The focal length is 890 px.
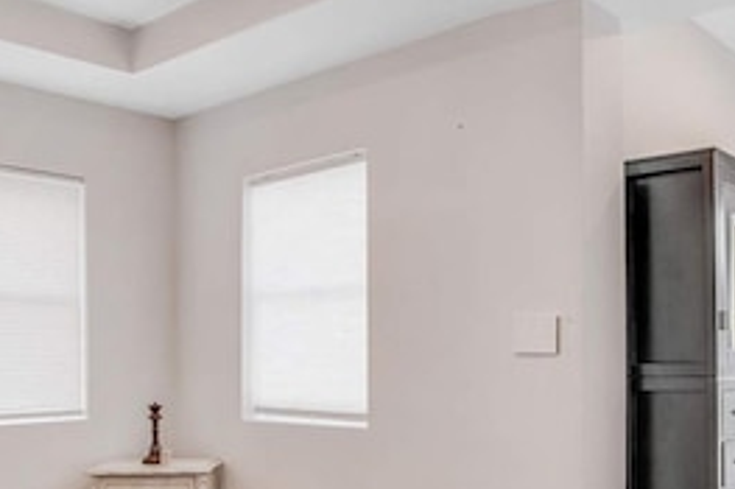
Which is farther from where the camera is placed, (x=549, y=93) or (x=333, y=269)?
(x=333, y=269)

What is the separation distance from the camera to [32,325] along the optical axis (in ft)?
15.0

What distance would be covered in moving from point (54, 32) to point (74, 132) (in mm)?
705

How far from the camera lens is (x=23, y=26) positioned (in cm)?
412

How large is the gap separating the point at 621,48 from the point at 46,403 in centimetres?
322

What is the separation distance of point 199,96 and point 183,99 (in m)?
0.11

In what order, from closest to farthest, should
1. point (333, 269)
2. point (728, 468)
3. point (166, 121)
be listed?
point (728, 468) < point (333, 269) < point (166, 121)

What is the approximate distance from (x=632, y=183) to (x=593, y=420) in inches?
38.7

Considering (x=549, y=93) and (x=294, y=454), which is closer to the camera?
(x=549, y=93)

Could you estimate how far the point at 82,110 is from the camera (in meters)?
4.87

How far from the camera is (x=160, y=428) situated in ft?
16.2

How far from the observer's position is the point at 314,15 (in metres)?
3.69

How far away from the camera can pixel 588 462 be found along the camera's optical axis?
315 cm

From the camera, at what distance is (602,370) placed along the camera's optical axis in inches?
129

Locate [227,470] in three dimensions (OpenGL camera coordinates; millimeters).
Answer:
(-720, -1197, -4659)

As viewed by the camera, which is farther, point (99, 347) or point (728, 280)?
point (99, 347)

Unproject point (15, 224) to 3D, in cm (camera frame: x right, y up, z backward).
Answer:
(-169, 7, -457)

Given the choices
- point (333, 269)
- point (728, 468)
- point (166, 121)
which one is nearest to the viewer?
point (728, 468)

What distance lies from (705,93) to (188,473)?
322 centimetres

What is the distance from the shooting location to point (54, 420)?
4555mm

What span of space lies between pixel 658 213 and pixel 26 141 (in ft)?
10.0

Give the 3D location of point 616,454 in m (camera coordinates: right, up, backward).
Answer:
(0.97, -0.82, -3.31)

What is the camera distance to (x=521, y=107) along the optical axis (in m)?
3.47
